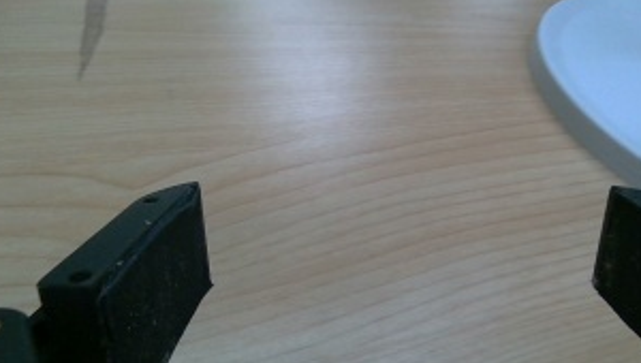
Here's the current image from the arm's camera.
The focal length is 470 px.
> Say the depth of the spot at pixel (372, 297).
About 13.7 centimeters
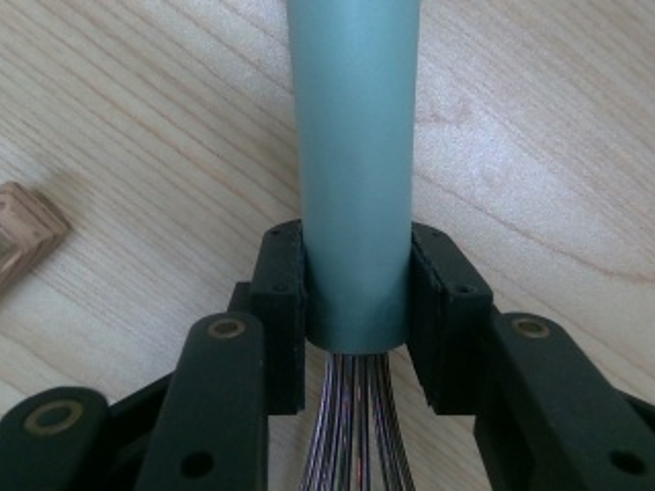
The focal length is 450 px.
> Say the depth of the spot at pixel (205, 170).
About 10.3 centimeters
